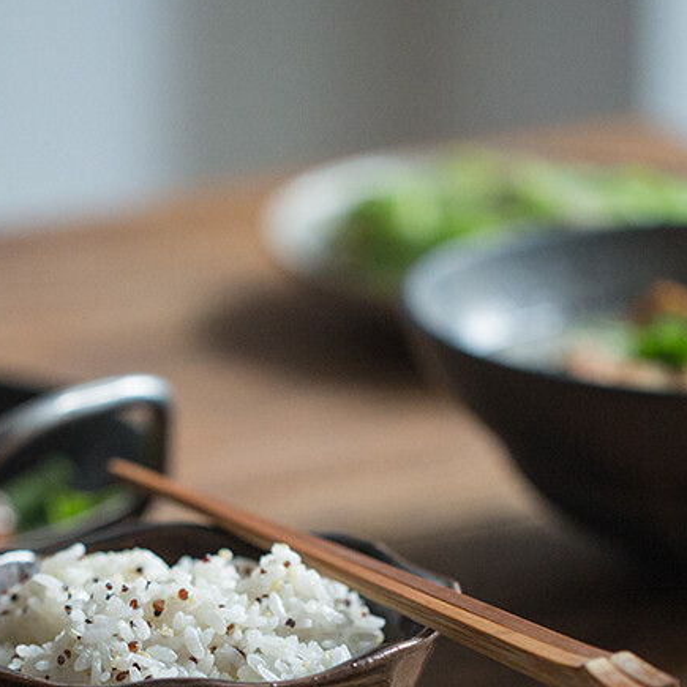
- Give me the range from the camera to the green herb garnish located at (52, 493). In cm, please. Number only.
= 80.7
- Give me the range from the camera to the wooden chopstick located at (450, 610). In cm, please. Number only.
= 52.6
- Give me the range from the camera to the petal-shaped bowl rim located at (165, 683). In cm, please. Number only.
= 51.0
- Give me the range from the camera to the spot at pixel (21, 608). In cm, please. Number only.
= 55.4
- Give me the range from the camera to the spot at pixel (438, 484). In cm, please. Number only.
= 87.8
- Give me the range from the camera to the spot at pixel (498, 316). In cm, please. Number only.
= 86.4
